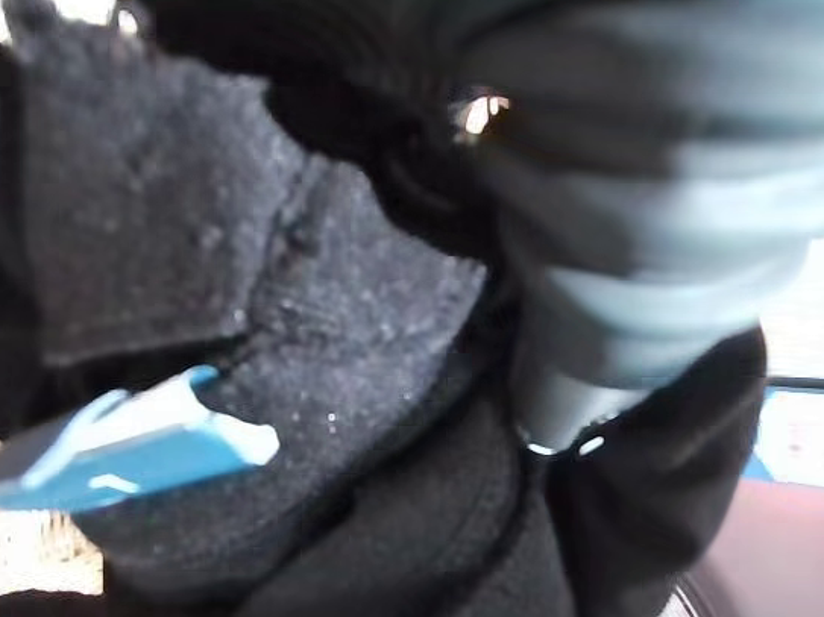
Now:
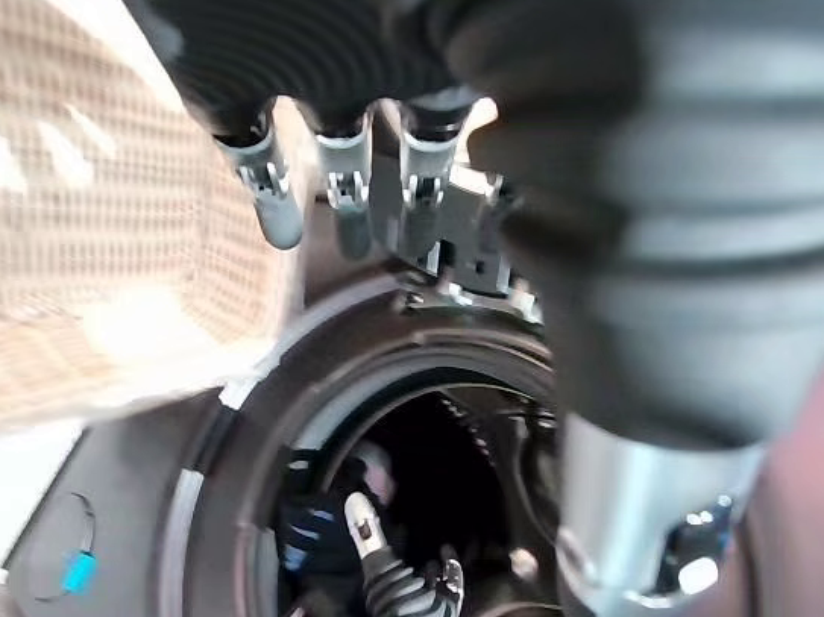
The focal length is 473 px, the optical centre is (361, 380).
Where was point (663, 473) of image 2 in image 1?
moved
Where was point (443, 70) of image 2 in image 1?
on the gripper
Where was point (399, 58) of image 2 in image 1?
on the gripper
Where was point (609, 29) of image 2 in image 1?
on the gripper
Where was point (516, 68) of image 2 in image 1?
on the gripper
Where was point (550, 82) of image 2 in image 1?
on the gripper
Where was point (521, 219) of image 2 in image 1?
on the gripper
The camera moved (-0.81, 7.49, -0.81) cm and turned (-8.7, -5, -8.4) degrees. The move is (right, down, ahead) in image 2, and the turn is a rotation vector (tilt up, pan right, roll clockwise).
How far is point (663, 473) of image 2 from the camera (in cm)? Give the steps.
In image 1: it moved, so can't triangulate
Depth by eye ≈ 6.9 cm
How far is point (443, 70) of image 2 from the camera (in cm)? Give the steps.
In image 1: it moves with the camera, so can't triangulate
Depth by eye ≈ 6.6 cm
